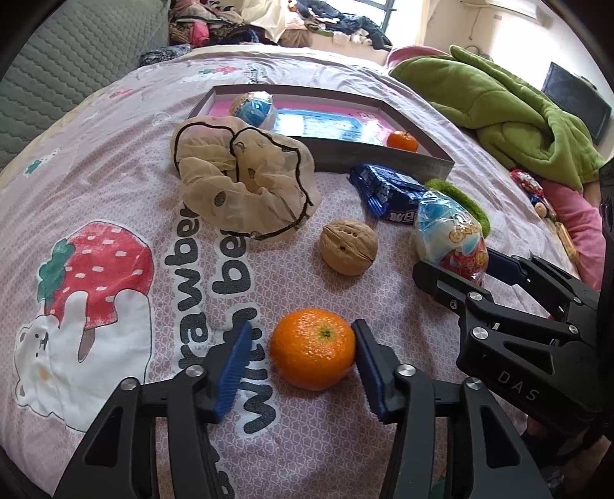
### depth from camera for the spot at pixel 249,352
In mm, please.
Approximately 108 mm

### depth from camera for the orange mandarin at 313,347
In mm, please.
Approximately 94 mm

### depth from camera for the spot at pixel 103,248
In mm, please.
Approximately 120 mm

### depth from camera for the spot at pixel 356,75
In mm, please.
Approximately 547 mm

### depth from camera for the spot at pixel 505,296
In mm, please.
Approximately 158 mm

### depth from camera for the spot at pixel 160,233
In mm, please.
Approximately 139 mm

